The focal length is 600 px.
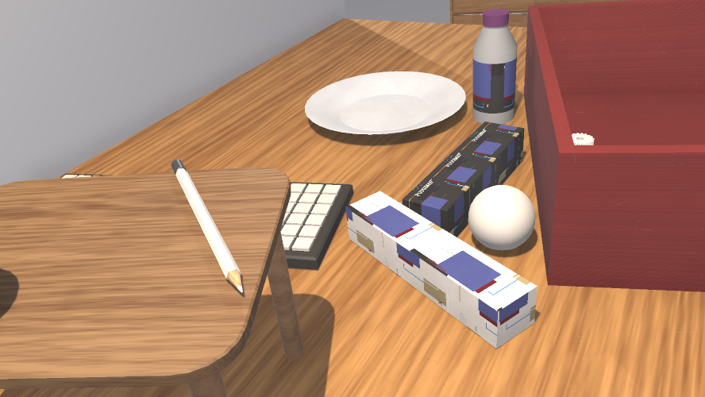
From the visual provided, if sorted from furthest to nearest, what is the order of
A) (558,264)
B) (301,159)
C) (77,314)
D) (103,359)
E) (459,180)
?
(301,159) > (459,180) > (558,264) > (77,314) > (103,359)

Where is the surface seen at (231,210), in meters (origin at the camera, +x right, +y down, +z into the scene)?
(-0.069, 0.007, 0.338)

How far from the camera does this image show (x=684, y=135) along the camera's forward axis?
2.176ft

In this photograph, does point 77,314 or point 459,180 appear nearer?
point 77,314

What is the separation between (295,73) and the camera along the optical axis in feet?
3.225

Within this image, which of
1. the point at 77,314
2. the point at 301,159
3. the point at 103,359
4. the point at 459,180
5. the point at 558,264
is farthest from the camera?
the point at 301,159

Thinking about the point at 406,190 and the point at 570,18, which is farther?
the point at 570,18

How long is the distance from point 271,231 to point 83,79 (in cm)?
54.8

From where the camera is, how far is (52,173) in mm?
733

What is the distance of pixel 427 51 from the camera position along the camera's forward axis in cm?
101.2

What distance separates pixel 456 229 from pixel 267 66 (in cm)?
60.2

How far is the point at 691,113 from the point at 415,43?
48.7 cm

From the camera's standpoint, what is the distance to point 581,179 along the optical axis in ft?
1.397

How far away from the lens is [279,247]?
0.388m

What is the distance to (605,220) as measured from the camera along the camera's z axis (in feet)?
1.441

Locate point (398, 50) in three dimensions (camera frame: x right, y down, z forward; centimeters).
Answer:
(8.0, -25.6, 103.1)

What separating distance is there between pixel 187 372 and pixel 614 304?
1.126 ft

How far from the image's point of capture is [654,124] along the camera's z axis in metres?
0.693

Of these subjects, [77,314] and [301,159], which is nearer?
[77,314]

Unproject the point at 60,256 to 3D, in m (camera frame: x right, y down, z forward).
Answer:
(-0.154, 0.030, 0.316)

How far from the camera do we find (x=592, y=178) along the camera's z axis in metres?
0.423

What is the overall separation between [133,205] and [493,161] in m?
0.353

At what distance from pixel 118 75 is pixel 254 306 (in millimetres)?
622
